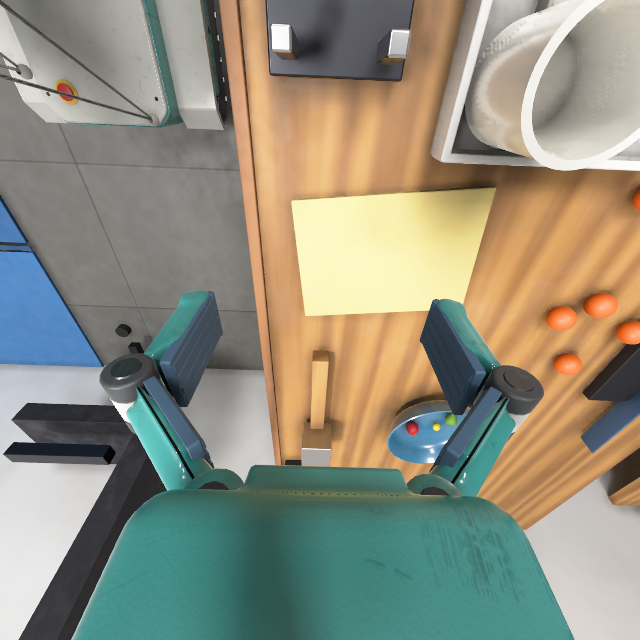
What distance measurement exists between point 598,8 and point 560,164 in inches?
3.49

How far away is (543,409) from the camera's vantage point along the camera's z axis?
1.823 feet

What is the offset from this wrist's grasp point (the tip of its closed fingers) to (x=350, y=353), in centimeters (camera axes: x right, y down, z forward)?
(4.8, 5.6, 33.4)

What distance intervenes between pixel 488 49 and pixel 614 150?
0.12 metres

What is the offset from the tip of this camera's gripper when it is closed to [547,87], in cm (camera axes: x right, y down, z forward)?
(18.1, -18.4, 9.6)

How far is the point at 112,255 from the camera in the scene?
1.19 meters

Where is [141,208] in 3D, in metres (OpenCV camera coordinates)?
(-0.658, -0.411, 1.070)

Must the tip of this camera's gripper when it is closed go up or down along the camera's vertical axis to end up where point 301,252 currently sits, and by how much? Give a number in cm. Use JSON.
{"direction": "up", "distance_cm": 8.0}

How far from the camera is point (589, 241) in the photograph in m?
0.35

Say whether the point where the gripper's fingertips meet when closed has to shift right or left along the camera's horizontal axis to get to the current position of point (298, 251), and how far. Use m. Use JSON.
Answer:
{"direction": "left", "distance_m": 0.028}

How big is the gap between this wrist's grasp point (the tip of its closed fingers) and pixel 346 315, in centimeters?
28.9

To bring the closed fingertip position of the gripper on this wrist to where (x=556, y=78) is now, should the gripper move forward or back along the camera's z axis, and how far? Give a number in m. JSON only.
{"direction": "forward", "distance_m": 0.093}

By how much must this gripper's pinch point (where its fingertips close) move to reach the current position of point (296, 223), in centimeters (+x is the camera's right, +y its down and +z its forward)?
(-2.8, -10.9, 19.7)

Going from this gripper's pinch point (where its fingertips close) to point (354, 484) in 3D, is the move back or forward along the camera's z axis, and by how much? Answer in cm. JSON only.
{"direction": "back", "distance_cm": 7.9}

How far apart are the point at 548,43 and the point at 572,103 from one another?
4.23 inches

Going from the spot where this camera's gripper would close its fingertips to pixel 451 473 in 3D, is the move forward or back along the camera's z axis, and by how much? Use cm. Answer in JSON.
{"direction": "back", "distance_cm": 6.1}

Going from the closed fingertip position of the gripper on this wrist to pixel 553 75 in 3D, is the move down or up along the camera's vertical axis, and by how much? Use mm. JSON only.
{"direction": "up", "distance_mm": 190}

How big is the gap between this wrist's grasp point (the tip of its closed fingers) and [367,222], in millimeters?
230

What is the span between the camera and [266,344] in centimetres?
45.1

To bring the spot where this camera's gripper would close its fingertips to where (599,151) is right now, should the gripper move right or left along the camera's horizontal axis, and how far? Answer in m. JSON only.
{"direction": "right", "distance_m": 0.182}
